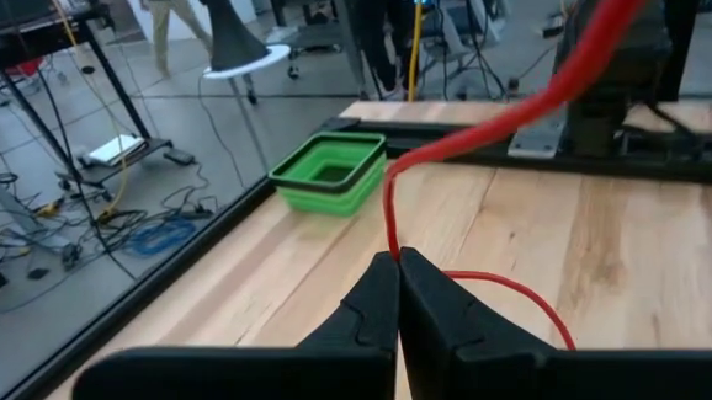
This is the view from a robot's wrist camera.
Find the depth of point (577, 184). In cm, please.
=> 41.1 cm
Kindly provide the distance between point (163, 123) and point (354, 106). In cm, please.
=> 309.7 cm
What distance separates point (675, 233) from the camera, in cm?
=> 33.2 cm
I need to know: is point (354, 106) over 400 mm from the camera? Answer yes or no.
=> yes
